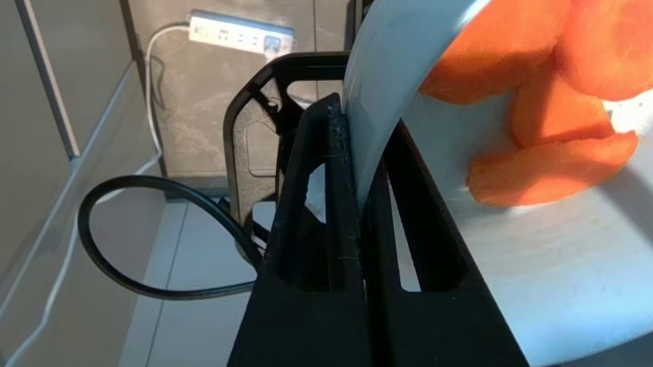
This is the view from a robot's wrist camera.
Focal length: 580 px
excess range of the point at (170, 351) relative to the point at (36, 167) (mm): 305
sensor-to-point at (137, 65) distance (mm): 1176
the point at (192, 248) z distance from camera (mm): 1201
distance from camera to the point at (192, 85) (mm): 1234
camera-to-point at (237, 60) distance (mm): 1198
